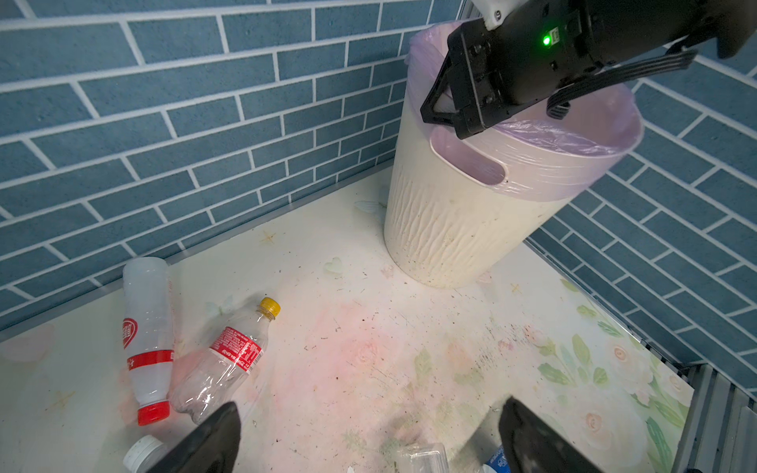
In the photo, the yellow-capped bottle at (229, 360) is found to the left of the gripper.
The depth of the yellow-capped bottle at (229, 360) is 33 centimetres.
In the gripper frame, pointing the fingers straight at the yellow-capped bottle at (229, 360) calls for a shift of 17 centimetres left and 17 centimetres down.
